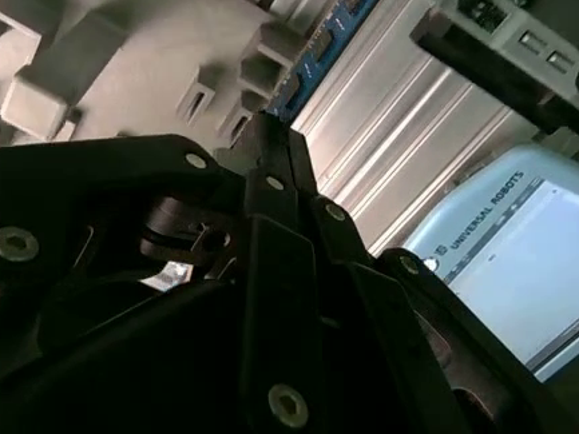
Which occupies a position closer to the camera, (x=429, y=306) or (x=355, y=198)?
(x=429, y=306)

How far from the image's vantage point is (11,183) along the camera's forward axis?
0.080 m

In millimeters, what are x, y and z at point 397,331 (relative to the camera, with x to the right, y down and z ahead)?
(18, 20, 94)

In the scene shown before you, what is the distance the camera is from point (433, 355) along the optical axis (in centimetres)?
9.3

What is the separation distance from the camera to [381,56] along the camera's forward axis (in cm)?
38.6

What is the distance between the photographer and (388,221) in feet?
1.557

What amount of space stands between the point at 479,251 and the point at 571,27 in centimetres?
19.5

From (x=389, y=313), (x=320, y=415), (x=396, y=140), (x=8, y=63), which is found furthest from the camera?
(x=396, y=140)

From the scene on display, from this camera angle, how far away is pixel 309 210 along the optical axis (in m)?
0.129

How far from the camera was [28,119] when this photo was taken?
0.807ft

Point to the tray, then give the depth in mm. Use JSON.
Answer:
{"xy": [118, 3], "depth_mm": 346}

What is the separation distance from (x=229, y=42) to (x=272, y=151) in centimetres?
25.1

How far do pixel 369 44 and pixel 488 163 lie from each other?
12.6cm

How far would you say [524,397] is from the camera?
0.104 m

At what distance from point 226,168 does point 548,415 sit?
8.2 cm

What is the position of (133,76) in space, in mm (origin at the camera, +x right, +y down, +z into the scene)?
(-115, -104, 377)

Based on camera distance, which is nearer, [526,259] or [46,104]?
[46,104]

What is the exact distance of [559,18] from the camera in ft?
1.059
